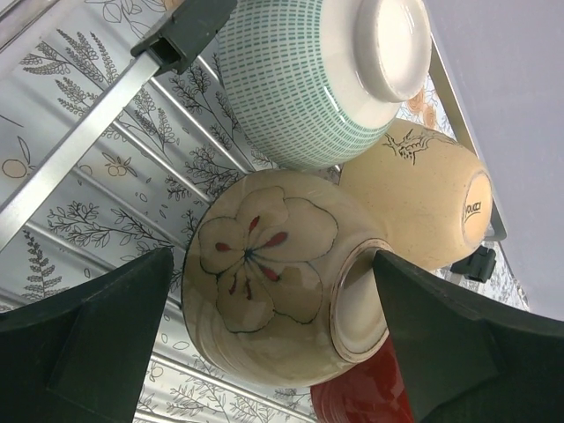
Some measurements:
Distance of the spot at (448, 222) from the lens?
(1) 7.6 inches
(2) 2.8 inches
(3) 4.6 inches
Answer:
1
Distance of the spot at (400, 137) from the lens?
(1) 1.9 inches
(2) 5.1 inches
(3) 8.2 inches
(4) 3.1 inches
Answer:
3
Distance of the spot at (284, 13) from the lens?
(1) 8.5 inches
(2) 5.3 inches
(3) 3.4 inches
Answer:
2
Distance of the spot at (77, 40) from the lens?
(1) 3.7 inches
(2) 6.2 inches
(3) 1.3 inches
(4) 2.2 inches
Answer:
2
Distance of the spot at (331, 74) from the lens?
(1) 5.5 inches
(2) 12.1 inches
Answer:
1
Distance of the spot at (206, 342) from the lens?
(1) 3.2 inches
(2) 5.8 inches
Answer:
2
